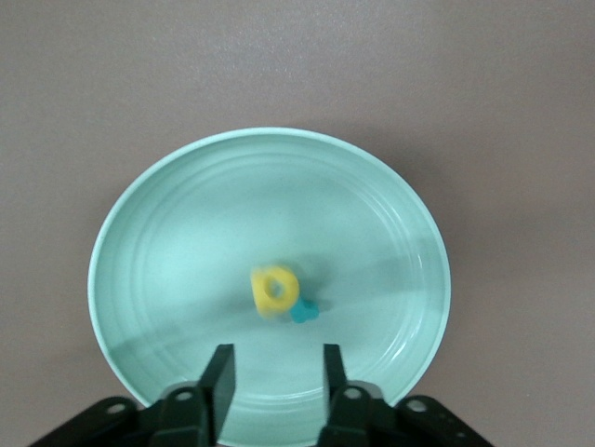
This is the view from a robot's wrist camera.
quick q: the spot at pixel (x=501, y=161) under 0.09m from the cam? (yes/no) no
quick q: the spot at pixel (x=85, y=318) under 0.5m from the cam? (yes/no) yes
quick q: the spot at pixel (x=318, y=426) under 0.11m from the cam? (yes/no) no
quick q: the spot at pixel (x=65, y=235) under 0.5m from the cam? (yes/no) yes
